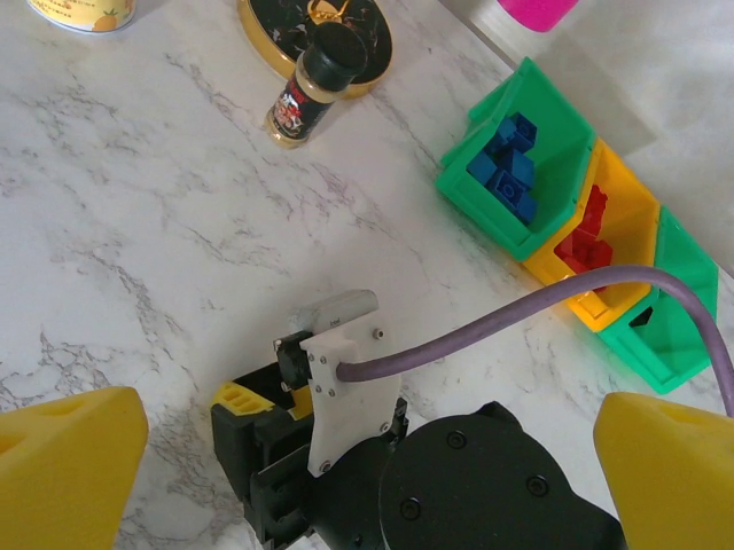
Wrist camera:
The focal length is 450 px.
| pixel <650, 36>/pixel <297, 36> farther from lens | Pixel <650, 36>. |
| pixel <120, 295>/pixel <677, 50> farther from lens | Pixel <677, 50>. |
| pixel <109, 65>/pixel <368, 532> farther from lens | Pixel <109, 65>. |
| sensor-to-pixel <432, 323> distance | 404 millimeters. |
